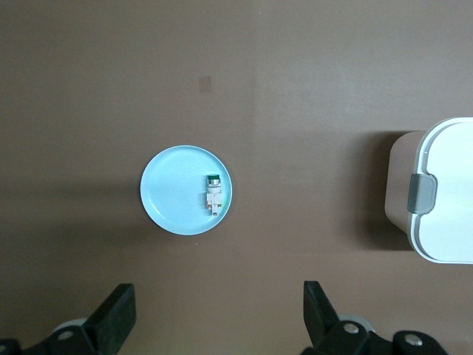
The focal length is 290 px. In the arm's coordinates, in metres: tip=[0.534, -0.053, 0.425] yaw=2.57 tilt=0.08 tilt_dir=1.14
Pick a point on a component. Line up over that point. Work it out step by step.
Component: at (212, 194)
Spot straight below the gripper: (231, 174)
Offset right in the image ≈ -0.037 m
Offset up in the image ≈ -0.033 m
Image right, in the arm's axes = (cos(yaw), sin(yaw)) = (cos(2.57), sin(2.57)) = (-0.841, 0.541)
Image up, in the arm's axes = (-sin(yaw), cos(yaw)) = (-0.541, -0.841)
Move = offset right * image right + offset up * image up = -0.037 * (-0.841, 0.541) + (-0.033) * (-0.541, -0.841) = (0.049, 0.008) m
New position = tip + move = (0.534, -0.053) + (0.049, 0.008) = (0.583, -0.045) m
Distance to move = sqrt(0.049^2 + 0.008^2) = 0.050 m
Lined up already (within 0.02 m)? 0.050 >= 0.02, so no
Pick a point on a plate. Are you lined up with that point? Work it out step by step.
Plate: at (174, 193)
Spot straight below the gripper: (231, 174)
Offset right in the image ≈ -0.119 m
Offset up in the image ≈ -0.035 m
Image right, in the arm's axes = (cos(yaw), sin(yaw)) = (cos(2.57), sin(2.57)) = (-0.841, 0.541)
Image up, in the arm's axes = (-sin(yaw), cos(yaw)) = (-0.541, -0.841)
Move = offset right * image right + offset up * image up = -0.119 * (-0.841, 0.541) + (-0.035) * (-0.541, -0.841) = (0.119, -0.035) m
New position = tip + move = (0.534, -0.053) + (0.119, -0.035) = (0.653, -0.088) m
Distance to move = sqrt(0.119^2 + (-0.035)^2) = 0.124 m
Lined up (within 0.02 m)? 0.124 >= 0.02, so no
